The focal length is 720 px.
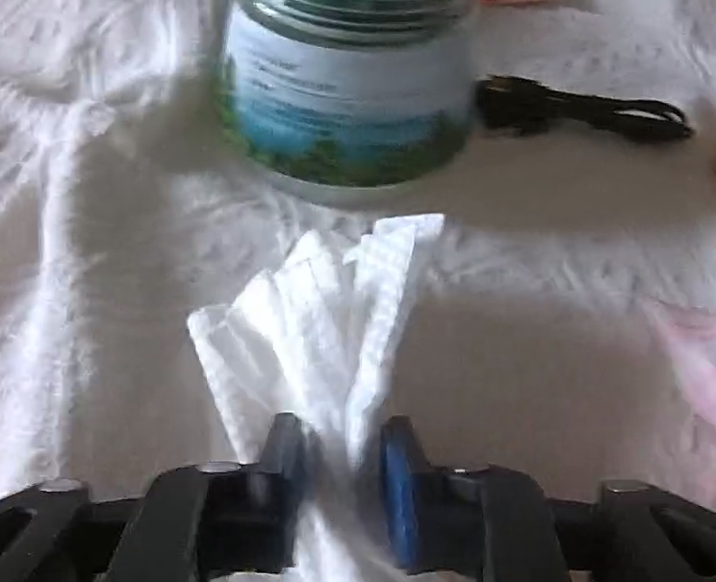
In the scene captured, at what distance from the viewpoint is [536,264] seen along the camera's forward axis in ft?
0.735

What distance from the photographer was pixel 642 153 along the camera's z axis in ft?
0.892

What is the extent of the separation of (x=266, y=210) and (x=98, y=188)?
53 mm

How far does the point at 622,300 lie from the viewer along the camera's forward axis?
218 mm

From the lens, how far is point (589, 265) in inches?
8.93

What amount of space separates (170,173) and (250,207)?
1.14 inches

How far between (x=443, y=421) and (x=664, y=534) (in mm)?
106

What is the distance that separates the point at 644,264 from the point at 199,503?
7.31 inches

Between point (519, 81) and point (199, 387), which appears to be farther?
point (519, 81)

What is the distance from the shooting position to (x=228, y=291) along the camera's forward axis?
204 mm

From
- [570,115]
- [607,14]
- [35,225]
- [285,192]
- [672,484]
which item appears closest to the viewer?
[672,484]

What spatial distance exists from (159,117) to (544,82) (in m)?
0.166

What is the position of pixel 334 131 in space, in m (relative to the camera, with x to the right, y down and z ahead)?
(-0.007, -0.046, 0.204)

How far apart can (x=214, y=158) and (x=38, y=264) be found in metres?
0.069

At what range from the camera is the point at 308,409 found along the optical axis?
143 millimetres

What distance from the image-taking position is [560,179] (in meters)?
0.253

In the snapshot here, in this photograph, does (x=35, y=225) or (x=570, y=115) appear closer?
(x=35, y=225)

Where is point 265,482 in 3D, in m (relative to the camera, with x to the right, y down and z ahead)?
(-0.013, 0.028, 0.103)

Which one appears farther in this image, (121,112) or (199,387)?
(121,112)

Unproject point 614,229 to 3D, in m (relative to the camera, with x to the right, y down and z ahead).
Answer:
(0.089, -0.021, 0.240)

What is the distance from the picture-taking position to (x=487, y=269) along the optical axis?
220 mm

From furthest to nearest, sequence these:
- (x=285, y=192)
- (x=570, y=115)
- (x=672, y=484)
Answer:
(x=570, y=115) → (x=285, y=192) → (x=672, y=484)

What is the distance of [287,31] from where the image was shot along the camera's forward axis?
19.2 cm
